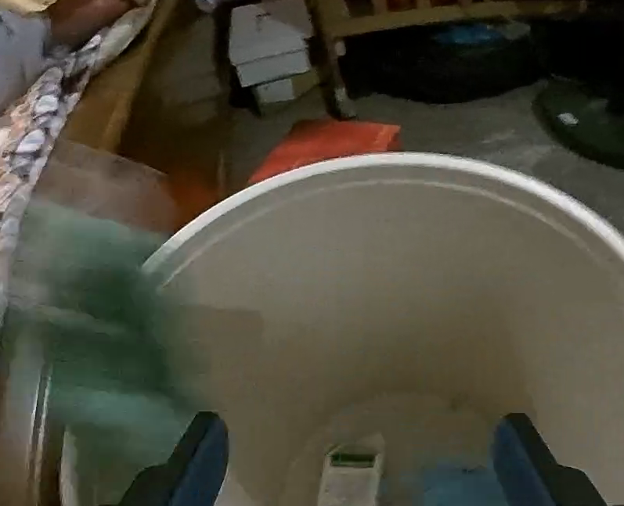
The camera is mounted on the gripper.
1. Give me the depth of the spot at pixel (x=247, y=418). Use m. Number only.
0.296
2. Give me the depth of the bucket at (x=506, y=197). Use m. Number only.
0.223
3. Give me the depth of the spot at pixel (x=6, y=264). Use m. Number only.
0.259
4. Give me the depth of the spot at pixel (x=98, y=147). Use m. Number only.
0.354
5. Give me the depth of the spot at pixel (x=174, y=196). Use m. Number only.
0.495
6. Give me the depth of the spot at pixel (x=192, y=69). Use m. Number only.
0.693
